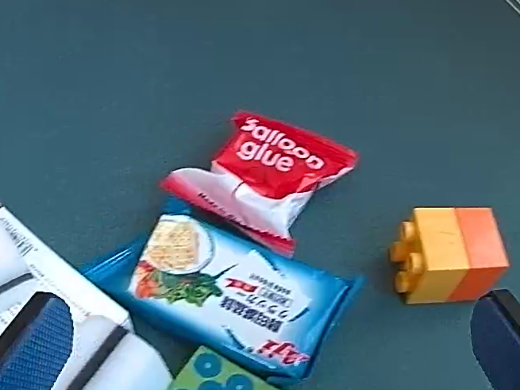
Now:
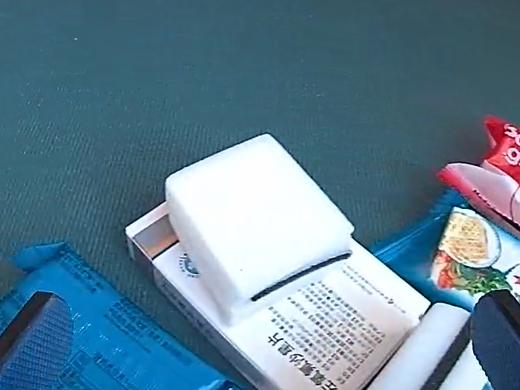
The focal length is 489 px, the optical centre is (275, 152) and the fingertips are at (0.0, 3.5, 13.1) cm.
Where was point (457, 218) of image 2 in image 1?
[164, 226]
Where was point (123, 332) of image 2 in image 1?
out of view
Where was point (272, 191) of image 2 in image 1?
out of view
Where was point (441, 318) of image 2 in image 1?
[88, 329]
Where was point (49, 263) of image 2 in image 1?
out of view
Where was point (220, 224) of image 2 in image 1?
out of view
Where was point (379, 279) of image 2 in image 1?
[79, 294]
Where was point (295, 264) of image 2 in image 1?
out of view
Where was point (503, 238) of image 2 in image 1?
[220, 240]
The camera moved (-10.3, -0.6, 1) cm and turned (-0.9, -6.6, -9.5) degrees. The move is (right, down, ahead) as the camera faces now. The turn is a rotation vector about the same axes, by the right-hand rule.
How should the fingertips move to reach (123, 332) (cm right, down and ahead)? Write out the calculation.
In image 1: out of view, so can't triangulate
Depth ≈ 14.7 cm
Right of the camera ≈ -5.0 cm
Down from the camera ≈ 5.9 cm
From the fingertips = (right, down, depth) - fingertips = (-5.0, 5.9, 14.7) - (0.0, 3.5, 13.1) = (-5.0, 2.4, 1.6) cm
Between the fingers? no
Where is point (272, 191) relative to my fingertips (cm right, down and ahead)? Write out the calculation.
In image 1: out of view, so can't triangulate
Depth ≈ 16.3 cm
Right of the camera = (x - centre x) × depth / focal length = (272 - 275) × 16.3 / 489 = -0.1 cm
Down from the camera = (y - centre y) × depth / focal length = (191 - 152) × 16.3 / 489 = 1.3 cm
From the fingertips = (right, down, depth) - fingertips = (-0.1, 1.3, 16.3) - (0.0, 3.5, 13.1) = (-0.1, -2.2, 3.2) cm
Between the fingers? no
